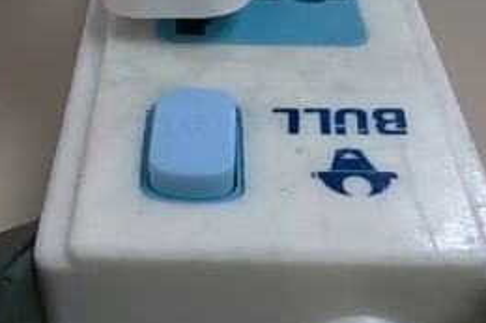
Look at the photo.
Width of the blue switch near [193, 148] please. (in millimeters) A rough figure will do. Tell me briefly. The real width of the blue switch near [193, 148] is roughly 11 mm.
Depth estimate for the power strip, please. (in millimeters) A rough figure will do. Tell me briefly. From where the picture was taken, the power strip is about 90 mm away.
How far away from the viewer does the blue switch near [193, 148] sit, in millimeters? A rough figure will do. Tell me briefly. From where the picture was taken, the blue switch near [193, 148] is about 91 mm away.
